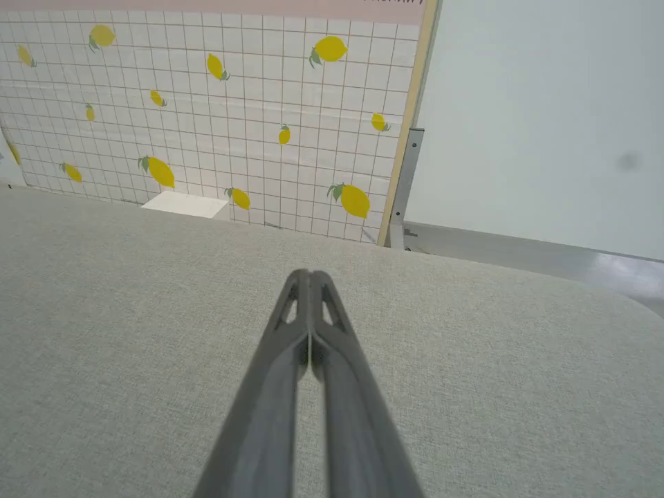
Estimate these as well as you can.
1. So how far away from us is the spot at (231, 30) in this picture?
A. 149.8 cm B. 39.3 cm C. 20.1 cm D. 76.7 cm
D
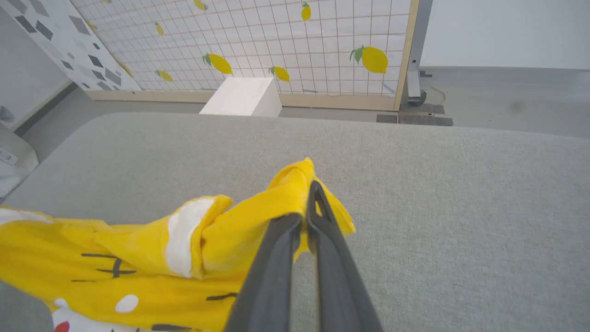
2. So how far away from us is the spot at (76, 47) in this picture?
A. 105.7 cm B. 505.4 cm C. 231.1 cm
A
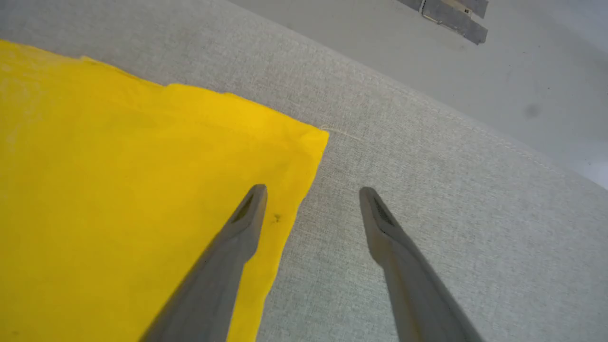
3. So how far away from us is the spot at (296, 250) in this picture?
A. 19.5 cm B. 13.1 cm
B
